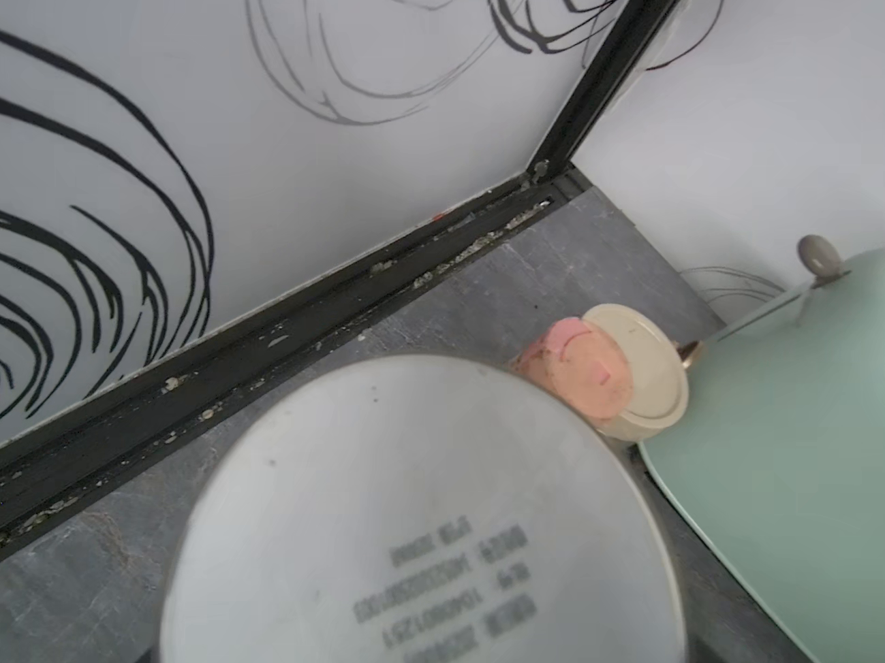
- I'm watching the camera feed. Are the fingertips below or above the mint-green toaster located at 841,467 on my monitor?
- below
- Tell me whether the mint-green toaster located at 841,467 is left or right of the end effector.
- right
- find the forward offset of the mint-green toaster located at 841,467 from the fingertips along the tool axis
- approximately 12.0 cm
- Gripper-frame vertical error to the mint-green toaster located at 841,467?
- 6.0 cm down
